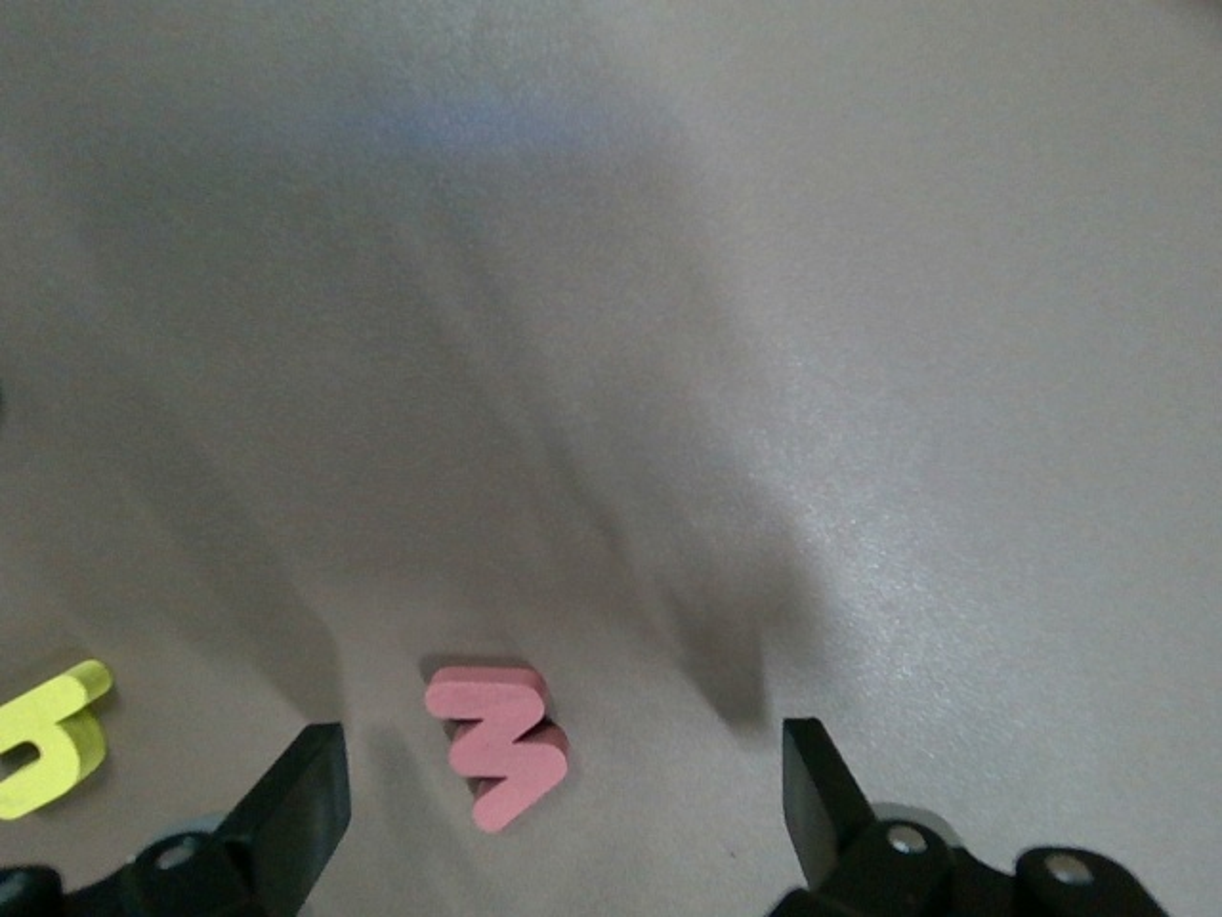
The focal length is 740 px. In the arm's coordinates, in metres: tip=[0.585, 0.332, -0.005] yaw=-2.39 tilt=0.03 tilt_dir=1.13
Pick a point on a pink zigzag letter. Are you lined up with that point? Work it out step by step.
Pink zigzag letter: at (520, 768)
Where the gripper would land: (566, 730)
Offset right in the image ≈ -0.009 m
Offset up in the image ≈ -0.004 m
Image right, in the arm's axes = (cos(yaw), sin(yaw)) = (cos(-2.39), sin(-2.39)) = (-0.731, -0.683)
Image up, in the arm's axes = (-sin(yaw), cos(yaw)) = (0.683, -0.731)
Move = offset right × image right + offset up × image up = -0.009 × (-0.731, -0.683) + (-0.004) × (0.683, -0.731) = (0.004, 0.009) m
Goal = tip + move = (0.585, 0.332) + (0.004, 0.009) = (0.589, 0.341) m
Length of the move = √(0.004² + 0.009²) = 0.010 m
Lined up (within 0.02 m)? 0.010 < 0.02, so yes
